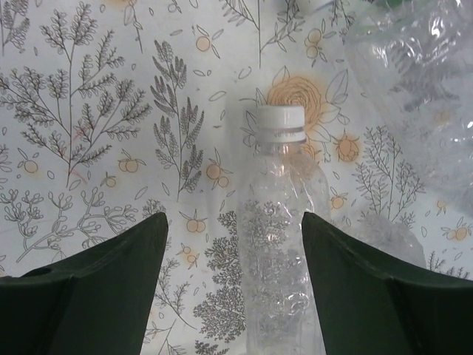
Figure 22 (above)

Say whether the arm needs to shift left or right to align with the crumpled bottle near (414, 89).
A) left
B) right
B)
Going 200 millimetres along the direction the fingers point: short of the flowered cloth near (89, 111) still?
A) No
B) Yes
A)
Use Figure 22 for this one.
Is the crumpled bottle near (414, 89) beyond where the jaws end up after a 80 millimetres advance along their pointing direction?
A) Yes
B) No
A)
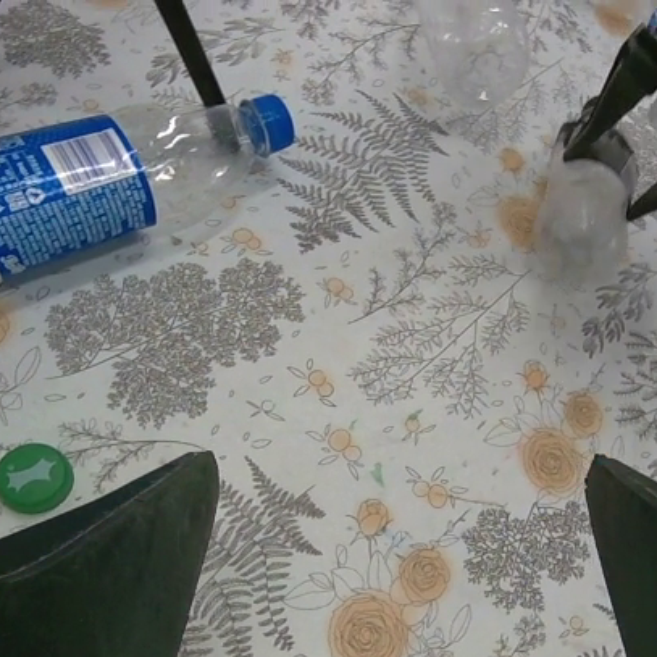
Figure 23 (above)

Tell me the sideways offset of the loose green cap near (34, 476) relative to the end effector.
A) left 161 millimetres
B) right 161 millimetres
A)
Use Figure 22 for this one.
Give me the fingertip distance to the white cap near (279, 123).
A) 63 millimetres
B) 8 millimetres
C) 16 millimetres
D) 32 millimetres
A)
